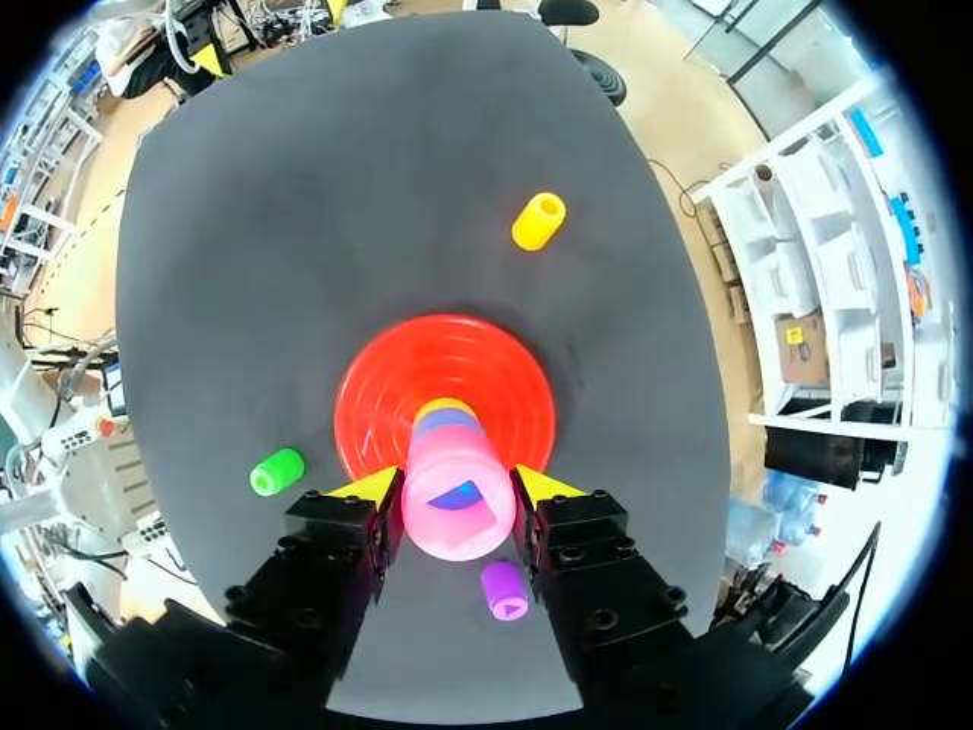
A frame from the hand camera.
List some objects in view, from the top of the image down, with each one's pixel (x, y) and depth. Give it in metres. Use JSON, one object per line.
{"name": "yellow cylinder", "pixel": [540, 219], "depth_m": 0.215}
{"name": "cardboard box", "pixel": [707, 219], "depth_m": 1.067}
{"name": "cardboard box", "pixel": [724, 259], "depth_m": 1.051}
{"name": "cardboard box", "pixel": [741, 314], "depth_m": 1.045}
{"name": "red plate", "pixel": [415, 362], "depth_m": 0.226}
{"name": "green cylinder", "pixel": [278, 472], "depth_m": 0.198}
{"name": "purple cylinder", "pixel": [502, 583], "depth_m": 0.220}

